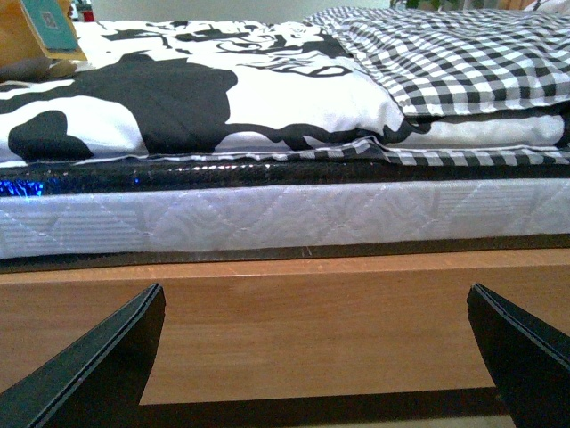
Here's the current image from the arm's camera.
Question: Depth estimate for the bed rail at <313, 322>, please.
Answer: 31.4 centimeters

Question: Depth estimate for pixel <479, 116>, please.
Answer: 30.5 centimeters

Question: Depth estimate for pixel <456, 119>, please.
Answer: 30.2 centimeters

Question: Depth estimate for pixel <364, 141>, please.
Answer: 29.1 centimeters

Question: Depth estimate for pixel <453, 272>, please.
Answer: 29.7 centimeters

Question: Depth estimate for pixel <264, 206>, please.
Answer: 28.0 centimeters

